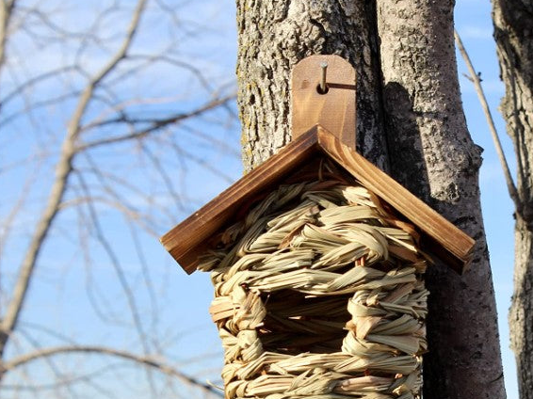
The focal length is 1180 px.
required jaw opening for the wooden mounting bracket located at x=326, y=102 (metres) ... 0.040
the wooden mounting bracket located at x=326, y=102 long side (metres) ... 0.059
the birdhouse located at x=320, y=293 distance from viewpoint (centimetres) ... 66.9
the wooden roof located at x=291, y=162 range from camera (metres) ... 0.683
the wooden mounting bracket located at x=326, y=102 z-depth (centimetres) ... 72.0
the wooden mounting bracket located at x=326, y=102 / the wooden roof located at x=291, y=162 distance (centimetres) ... 5.9
